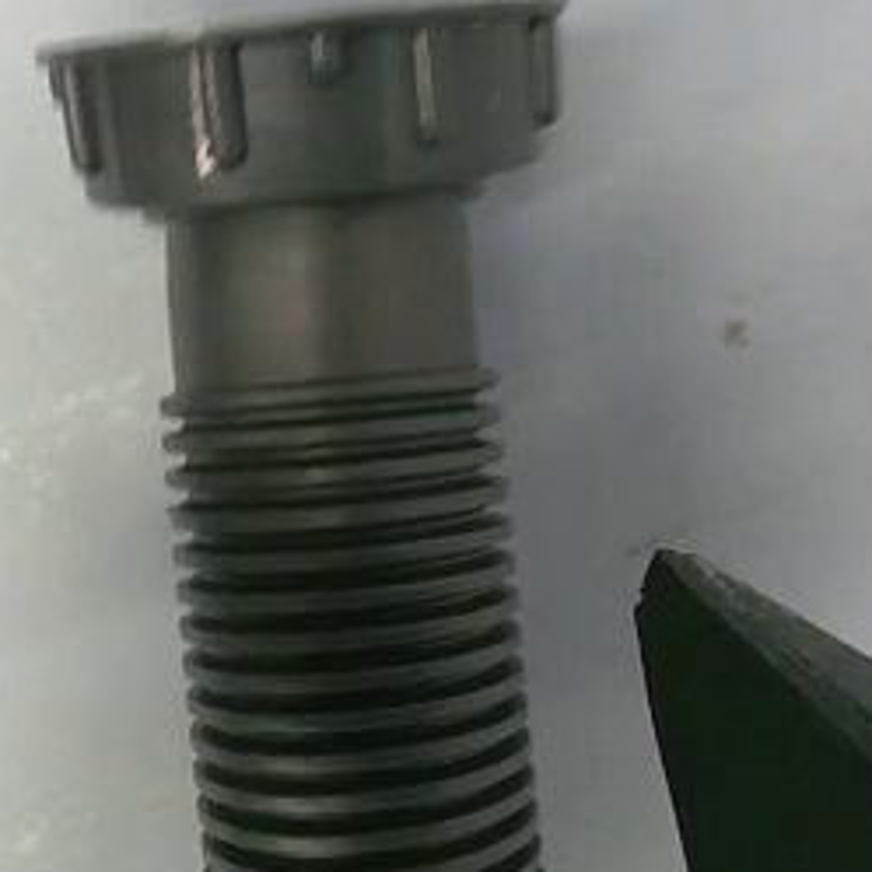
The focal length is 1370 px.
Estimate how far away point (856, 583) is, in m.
0.230
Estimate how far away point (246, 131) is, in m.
0.153
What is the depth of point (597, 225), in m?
0.228
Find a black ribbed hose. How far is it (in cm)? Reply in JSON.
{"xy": [355, 663], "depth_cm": 15.9}
